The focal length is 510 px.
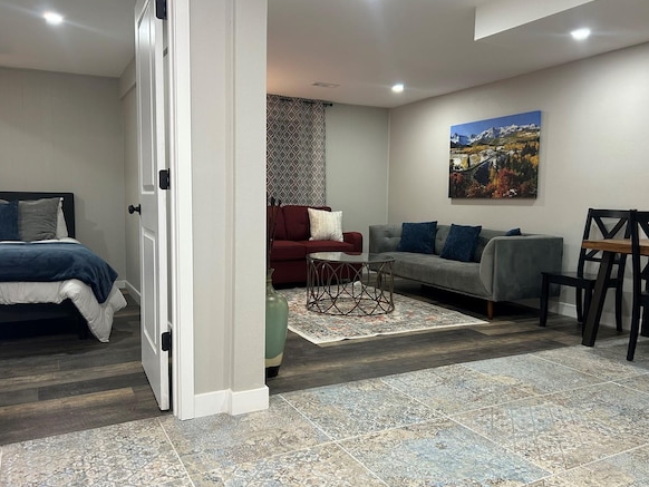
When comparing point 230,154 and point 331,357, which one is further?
point 331,357

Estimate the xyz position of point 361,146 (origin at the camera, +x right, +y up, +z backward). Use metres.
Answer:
(0.53, 1.38, -7.17)

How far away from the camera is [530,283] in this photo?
14.9 ft

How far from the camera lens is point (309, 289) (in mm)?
5737

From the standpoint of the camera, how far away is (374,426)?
229cm

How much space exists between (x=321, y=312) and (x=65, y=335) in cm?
205

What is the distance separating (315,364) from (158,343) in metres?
1.04

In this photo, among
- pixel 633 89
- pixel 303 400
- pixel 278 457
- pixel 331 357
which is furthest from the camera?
pixel 633 89

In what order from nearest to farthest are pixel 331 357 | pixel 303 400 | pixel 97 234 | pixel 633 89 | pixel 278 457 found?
pixel 278 457 → pixel 303 400 → pixel 331 357 → pixel 633 89 → pixel 97 234

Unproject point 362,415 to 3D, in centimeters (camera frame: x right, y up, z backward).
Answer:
(18, -81, -241)

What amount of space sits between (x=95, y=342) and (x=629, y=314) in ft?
13.8

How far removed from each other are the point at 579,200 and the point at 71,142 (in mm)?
5190

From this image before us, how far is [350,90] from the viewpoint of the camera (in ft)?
20.1

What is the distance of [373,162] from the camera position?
7.28 m

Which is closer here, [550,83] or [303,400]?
[303,400]

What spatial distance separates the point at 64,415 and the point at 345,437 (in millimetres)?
1312

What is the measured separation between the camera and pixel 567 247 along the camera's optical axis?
15.4ft

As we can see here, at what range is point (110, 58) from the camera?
16.0 feet

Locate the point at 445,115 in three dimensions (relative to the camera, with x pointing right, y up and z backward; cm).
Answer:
(148, 157, -617)

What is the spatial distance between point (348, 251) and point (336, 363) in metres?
3.14

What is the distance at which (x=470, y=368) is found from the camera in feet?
10.3

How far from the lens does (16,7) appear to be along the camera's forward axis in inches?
141

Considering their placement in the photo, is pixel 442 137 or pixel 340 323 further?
pixel 442 137
